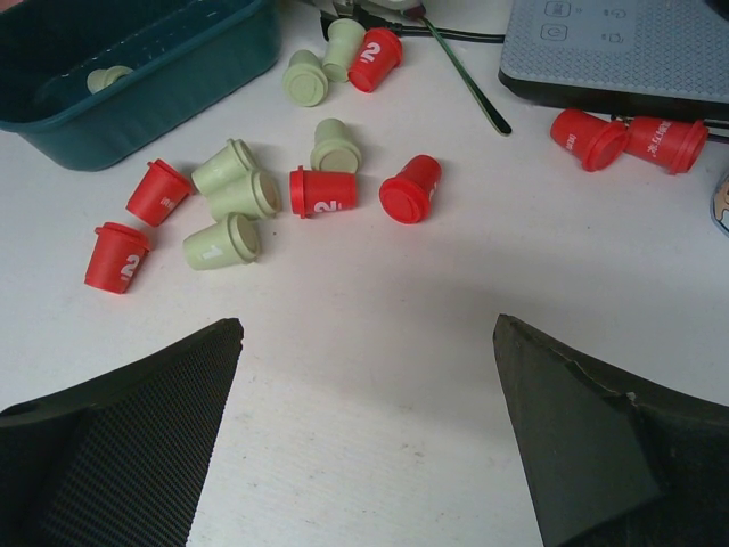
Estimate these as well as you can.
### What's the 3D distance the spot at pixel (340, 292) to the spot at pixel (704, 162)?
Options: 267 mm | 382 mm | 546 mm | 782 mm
267 mm

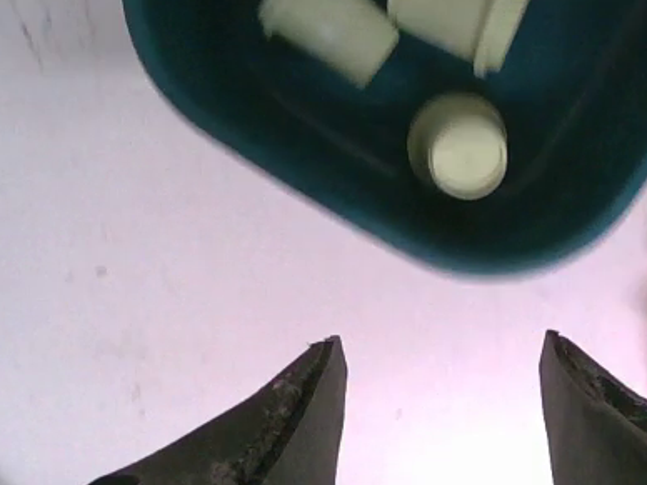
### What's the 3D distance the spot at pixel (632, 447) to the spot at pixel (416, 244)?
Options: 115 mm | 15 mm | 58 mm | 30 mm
115 mm

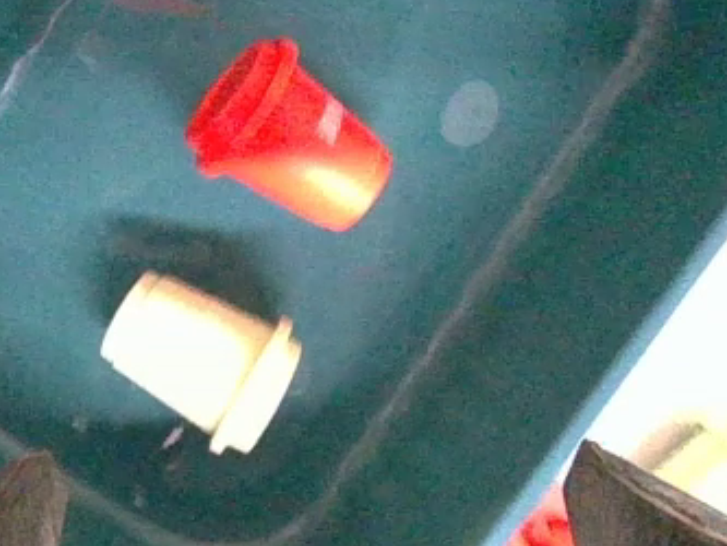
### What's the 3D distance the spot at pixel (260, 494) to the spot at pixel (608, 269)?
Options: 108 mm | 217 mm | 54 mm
108 mm

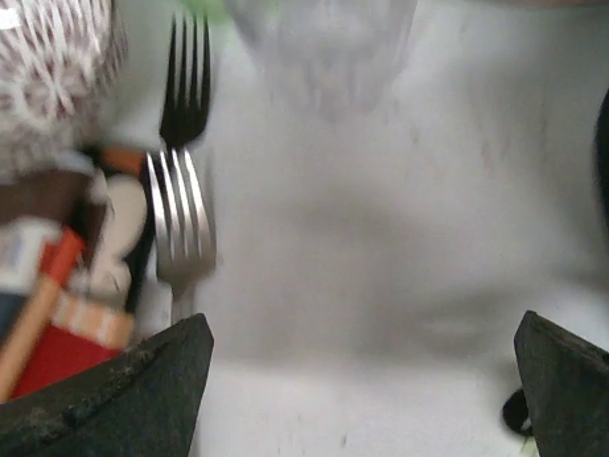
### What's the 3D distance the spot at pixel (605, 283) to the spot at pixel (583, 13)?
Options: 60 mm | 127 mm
127 mm

